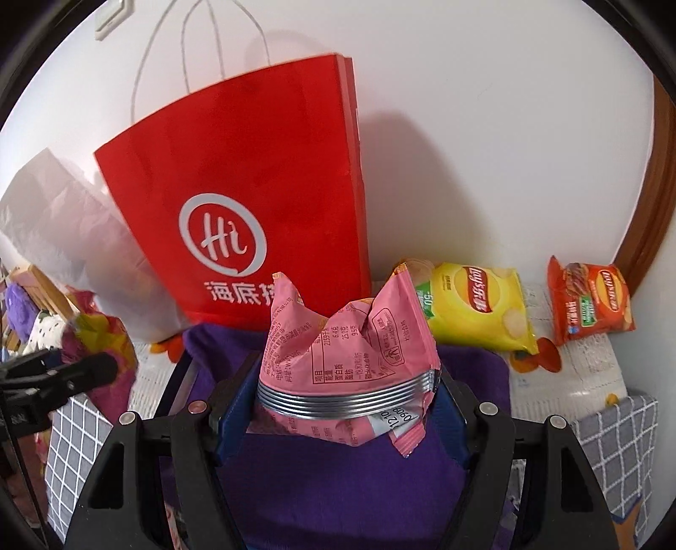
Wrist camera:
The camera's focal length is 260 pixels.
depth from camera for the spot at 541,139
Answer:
Somewhere near 0.199 metres.
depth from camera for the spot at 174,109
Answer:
Somewhere near 0.112 metres.
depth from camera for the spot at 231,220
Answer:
Somewhere near 0.179 metres.
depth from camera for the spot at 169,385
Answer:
Somewhere near 0.229 metres.
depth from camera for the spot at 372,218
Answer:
Somewhere near 0.306 metres.
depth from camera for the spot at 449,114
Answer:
Somewhere near 0.211 metres.
